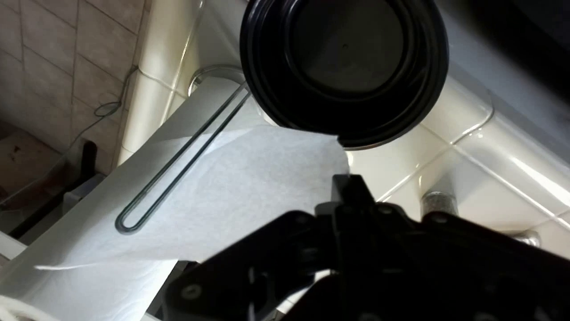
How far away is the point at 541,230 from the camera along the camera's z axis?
395 millimetres

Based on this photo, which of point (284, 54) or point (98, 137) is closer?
point (284, 54)

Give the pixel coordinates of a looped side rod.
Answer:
[177,171]

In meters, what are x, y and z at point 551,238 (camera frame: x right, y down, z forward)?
(0.321, 0.093, 0.398)

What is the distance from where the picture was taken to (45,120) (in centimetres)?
208.9

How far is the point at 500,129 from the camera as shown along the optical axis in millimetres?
334

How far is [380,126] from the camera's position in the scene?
31.4 centimetres

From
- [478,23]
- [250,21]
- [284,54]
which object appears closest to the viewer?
[250,21]

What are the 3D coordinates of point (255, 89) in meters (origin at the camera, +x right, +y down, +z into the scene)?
(-0.032, -0.072, 0.326)

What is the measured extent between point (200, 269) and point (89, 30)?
187.0 centimetres

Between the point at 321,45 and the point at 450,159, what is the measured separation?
19.5cm

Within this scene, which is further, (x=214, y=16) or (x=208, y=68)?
(x=208, y=68)

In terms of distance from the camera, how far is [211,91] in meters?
0.384

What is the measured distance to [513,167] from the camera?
35.6 centimetres

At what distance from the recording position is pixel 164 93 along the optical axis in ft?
1.414

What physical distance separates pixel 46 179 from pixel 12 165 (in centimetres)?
19.4

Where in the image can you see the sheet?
(267,178)

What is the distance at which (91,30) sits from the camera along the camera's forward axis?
61.77 inches

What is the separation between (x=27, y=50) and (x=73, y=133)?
529 millimetres
